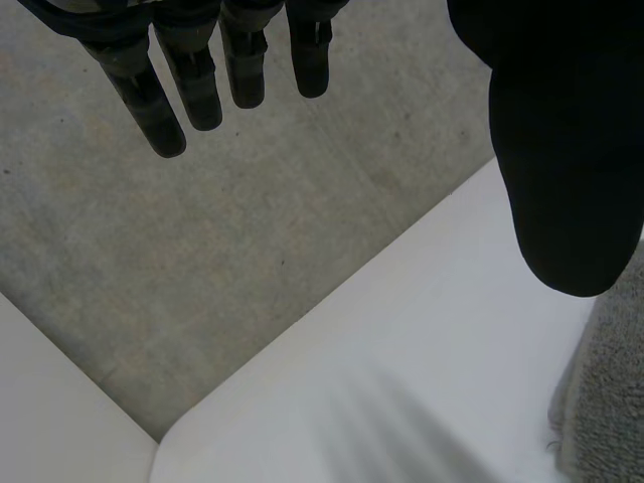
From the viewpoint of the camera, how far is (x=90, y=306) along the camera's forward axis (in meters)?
0.63

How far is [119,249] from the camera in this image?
2.062ft

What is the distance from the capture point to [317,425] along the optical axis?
1.333 feet

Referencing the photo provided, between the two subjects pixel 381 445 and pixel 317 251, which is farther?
pixel 317 251

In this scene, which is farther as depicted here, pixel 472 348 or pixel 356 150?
pixel 356 150

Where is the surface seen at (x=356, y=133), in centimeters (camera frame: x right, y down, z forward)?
(6.0, -19.9, 70.4)

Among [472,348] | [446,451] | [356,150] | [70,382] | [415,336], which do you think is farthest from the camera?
[356,150]

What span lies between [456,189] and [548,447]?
576mm

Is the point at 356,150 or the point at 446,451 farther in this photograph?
the point at 356,150

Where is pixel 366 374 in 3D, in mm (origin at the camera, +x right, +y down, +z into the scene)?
(47, 141, 428)

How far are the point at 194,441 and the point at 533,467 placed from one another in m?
0.47

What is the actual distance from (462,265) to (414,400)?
20.6 centimetres

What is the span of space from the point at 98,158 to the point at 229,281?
28.1cm

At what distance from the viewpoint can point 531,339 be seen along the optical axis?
1.059 ft

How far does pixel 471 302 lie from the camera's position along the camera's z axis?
0.42m

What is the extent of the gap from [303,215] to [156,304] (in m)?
0.29

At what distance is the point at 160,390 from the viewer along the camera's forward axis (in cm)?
66.9

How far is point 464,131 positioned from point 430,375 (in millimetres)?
548

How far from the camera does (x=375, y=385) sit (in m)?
0.40

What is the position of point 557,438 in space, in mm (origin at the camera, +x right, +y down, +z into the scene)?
(146, 121, 244)

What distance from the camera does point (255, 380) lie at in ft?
1.99

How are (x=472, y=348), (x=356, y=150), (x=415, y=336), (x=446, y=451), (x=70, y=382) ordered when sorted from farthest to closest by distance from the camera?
(x=356, y=150), (x=70, y=382), (x=415, y=336), (x=472, y=348), (x=446, y=451)

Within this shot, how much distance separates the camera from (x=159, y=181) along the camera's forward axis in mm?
632
